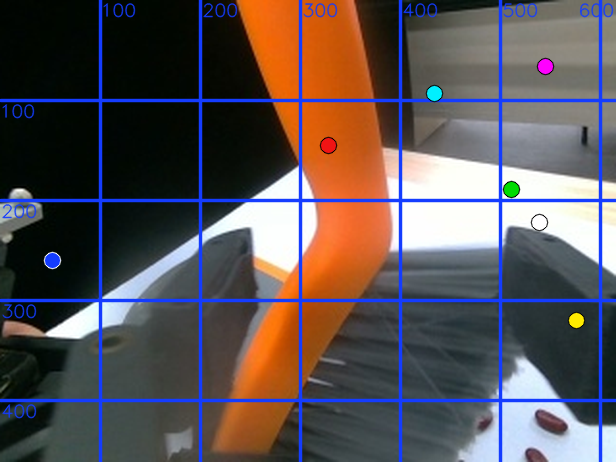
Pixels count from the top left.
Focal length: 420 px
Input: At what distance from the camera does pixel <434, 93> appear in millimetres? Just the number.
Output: 1527
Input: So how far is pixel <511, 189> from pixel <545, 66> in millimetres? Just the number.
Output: 1044
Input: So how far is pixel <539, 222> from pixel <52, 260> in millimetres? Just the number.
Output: 810
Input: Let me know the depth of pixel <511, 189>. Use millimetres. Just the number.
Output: 432
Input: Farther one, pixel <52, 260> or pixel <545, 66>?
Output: pixel <545, 66>
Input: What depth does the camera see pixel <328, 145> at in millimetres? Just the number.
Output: 81
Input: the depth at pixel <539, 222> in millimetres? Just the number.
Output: 357
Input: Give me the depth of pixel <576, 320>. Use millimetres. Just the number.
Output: 72
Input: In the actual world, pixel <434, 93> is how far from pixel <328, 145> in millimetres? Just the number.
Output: 1600
